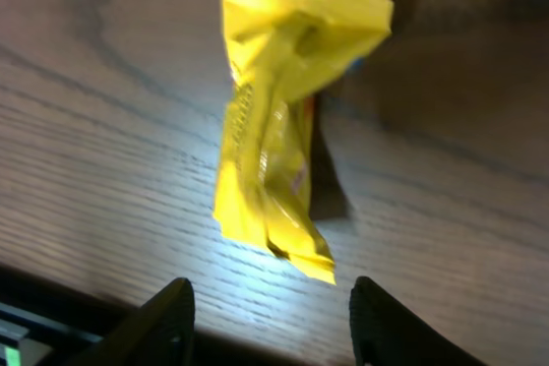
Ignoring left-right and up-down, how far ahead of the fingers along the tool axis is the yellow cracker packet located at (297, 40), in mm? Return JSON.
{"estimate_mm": 39}
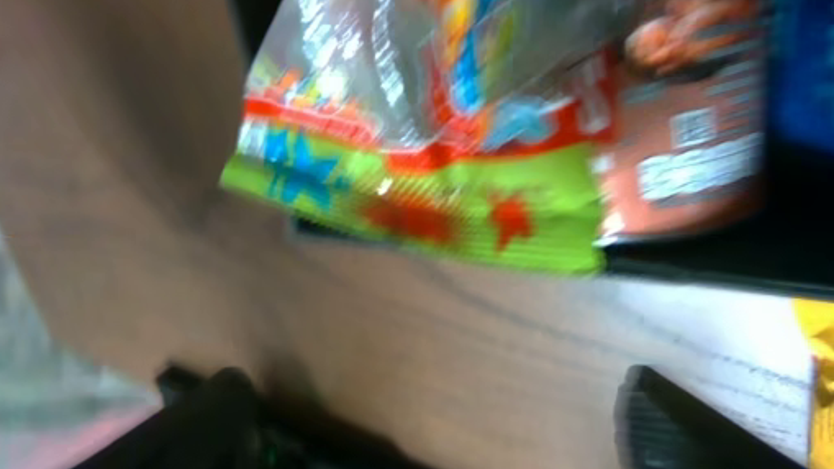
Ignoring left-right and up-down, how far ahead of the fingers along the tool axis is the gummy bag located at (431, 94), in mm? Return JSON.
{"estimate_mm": 63}
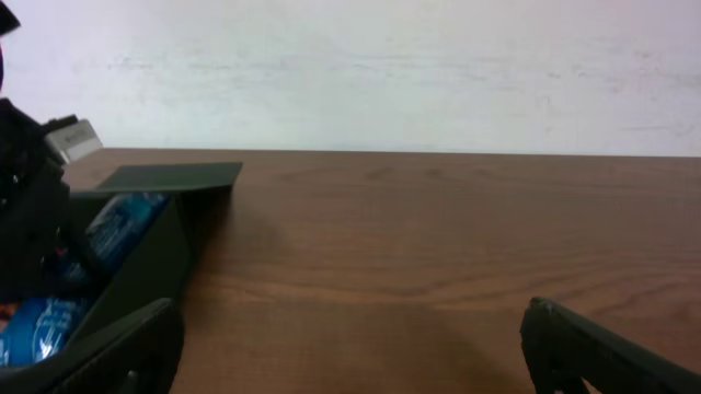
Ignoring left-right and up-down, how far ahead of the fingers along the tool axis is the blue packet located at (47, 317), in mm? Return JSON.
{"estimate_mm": 93}
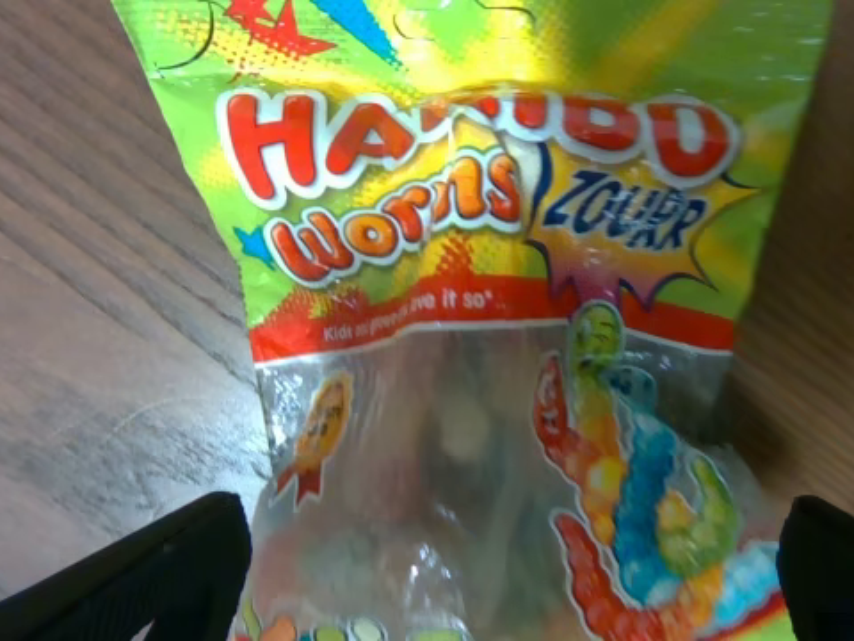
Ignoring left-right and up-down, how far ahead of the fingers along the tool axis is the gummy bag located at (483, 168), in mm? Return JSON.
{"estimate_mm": 47}
